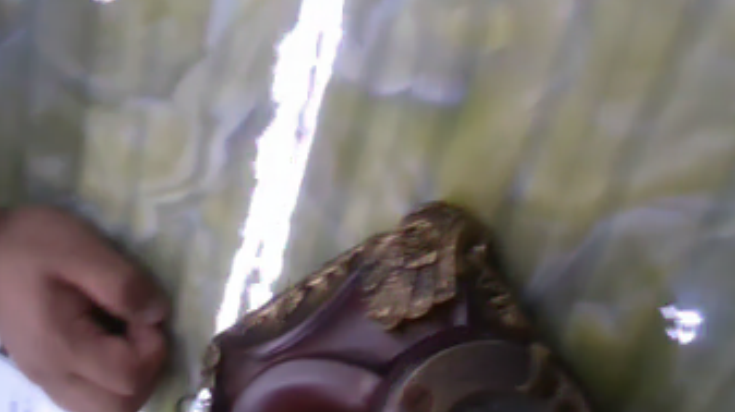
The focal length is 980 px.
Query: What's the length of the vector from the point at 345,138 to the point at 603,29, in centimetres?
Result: roughly 13.6 centimetres
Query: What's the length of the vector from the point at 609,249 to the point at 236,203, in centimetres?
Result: roughly 20.0 centimetres
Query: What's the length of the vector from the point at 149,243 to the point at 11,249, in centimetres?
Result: roughly 7.4 centimetres
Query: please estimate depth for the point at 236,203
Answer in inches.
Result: roughly 20.2 inches
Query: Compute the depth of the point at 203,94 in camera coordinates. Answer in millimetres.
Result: roughly 500 millimetres
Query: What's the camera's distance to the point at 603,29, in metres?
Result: roughly 0.378 metres
